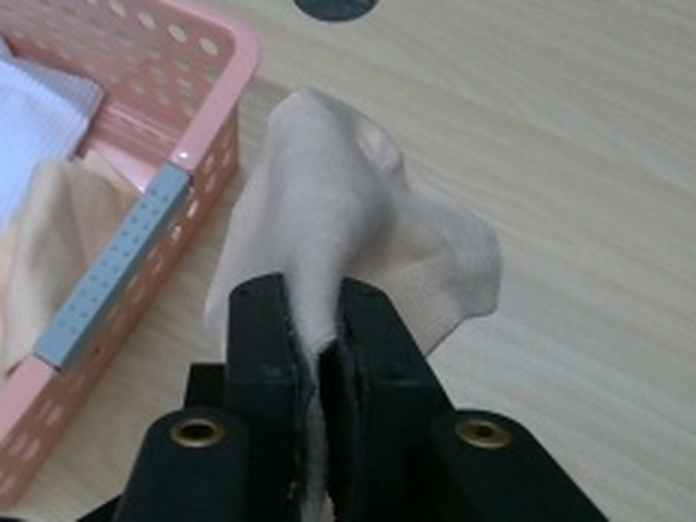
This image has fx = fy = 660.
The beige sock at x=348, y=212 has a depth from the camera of 12.1 cm.
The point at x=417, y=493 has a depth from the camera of 7.8 cm.
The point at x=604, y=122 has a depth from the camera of 35.0 cm.
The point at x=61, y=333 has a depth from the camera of 19.3 cm.
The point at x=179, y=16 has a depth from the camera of 25.5 cm.
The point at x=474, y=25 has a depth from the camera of 36.9 cm.
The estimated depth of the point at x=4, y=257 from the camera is 25.8 cm.
